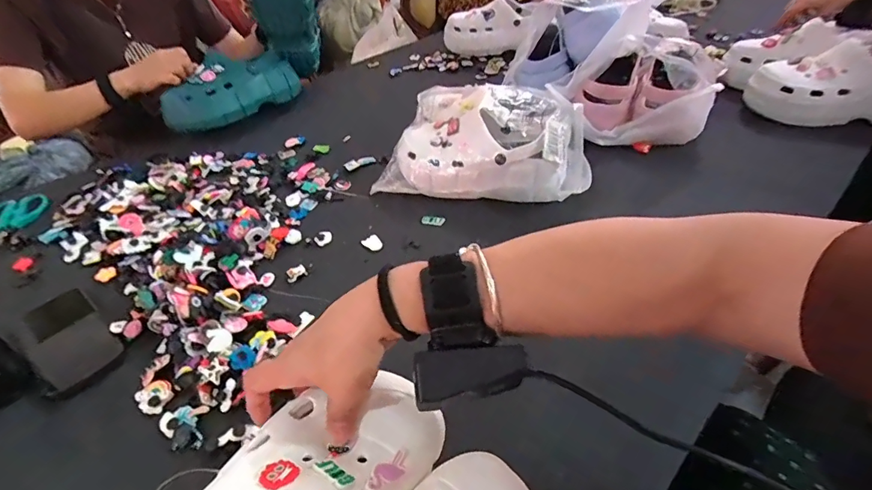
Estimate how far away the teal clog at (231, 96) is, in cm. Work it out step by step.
Edges: (160, 111), (288, 61)
Actual span ≈ 26.6 cm
Apparent span = sqrt((288 - 160)^2 + (111 - 61)^2) = 137 px
Focal length ≈ 450 px
Depth = focal length * actual span / apparent span = 450 * 26.6 / 137 = 87.4 cm
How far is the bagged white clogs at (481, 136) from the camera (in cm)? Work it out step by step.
Edges: (383, 171), (592, 182)
Actual span ≈ 32.6 cm
Apparent span = sqrt((592 - 383)^2 + (182 - 171)^2) = 209 px
Depth = focal length * actual span / apparent span = 450 * 32.6 / 209 = 70.2 cm
